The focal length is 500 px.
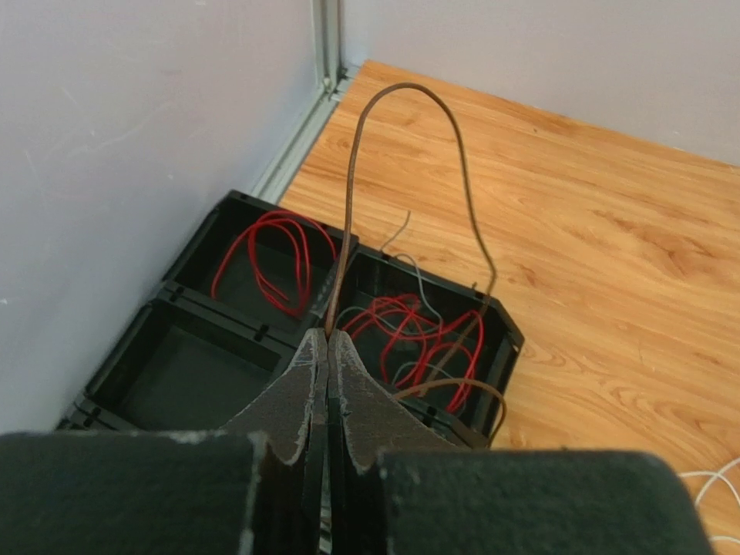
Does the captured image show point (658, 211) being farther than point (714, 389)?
Yes

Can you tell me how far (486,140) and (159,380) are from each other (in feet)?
1.534

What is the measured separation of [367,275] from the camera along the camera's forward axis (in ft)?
1.609

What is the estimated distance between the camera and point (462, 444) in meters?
0.405

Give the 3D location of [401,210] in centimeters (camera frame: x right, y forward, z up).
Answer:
(3.4, 58.0, 7.7)

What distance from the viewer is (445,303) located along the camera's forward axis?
0.464 m

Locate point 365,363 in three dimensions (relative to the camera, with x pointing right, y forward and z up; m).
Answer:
(-0.005, 0.492, -0.084)

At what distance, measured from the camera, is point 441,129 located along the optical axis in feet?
2.089

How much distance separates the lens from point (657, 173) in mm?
615

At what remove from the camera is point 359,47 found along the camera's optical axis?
68.3 centimetres

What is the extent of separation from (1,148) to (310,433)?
1.042 feet

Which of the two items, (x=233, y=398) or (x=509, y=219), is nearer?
(x=233, y=398)

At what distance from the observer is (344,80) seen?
27.93 inches

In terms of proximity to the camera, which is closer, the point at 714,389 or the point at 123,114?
the point at 123,114

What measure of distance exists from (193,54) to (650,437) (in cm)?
53.7

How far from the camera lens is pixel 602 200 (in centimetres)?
59.4

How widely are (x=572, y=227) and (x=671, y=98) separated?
0.600 feet

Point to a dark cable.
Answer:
(348, 220)
